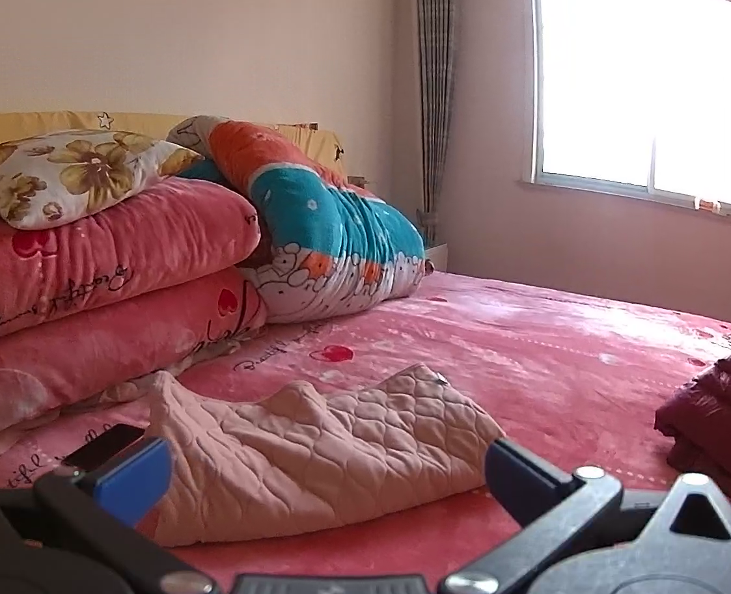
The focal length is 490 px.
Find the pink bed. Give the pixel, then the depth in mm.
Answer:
[561, 348], 1027 mm

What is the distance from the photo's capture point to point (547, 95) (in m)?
2.357

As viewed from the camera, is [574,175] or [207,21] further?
[574,175]

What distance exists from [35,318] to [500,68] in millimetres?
2528

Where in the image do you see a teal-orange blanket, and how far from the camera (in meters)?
[327,224], 1.003 meters

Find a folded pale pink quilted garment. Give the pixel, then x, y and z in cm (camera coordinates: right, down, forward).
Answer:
[320,452], at (-4.8, 16.8, 50.7)

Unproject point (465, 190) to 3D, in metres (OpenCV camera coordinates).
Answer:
(0.551, -0.585, 2.585)

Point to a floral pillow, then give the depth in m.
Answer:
(66, 175), 0.583 m

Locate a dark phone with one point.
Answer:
[105,445]

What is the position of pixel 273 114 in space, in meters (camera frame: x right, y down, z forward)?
(-0.344, -0.713, 1.769)

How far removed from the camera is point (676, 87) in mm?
2017

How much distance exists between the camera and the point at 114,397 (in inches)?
26.96

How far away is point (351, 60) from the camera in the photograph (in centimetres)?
216.7

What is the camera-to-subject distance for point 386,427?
1.915ft

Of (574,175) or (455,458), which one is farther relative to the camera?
(574,175)

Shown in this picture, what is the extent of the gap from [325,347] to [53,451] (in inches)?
22.26

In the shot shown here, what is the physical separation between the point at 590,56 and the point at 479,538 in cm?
258.2

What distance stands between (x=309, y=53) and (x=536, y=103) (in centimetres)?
123.6

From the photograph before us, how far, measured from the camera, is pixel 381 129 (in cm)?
250.6

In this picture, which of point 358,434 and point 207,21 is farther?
point 207,21

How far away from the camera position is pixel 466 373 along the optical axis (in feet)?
2.862

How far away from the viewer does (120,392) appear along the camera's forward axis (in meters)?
0.694
